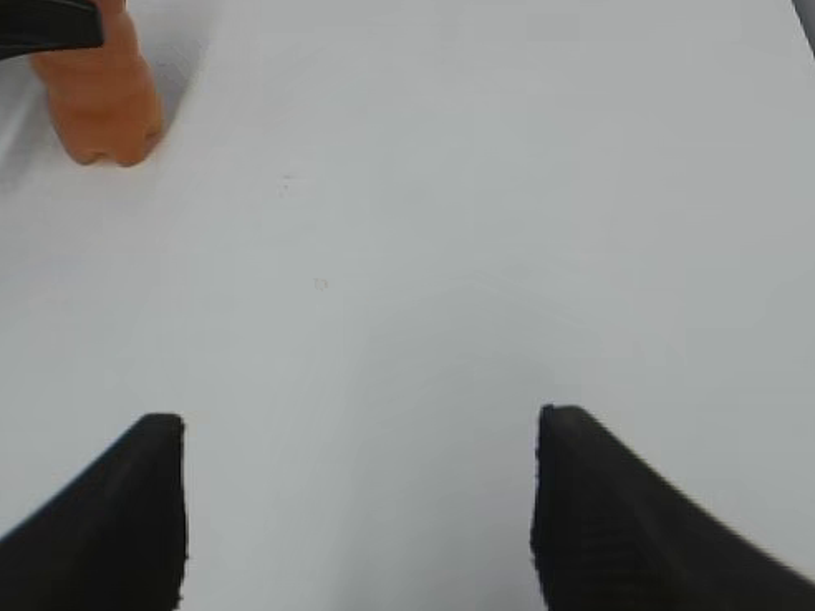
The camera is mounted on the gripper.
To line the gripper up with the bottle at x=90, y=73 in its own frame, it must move 0.002 metres up.
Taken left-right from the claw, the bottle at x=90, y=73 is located 0.142 metres to the left.
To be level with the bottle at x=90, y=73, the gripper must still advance 0.357 metres.
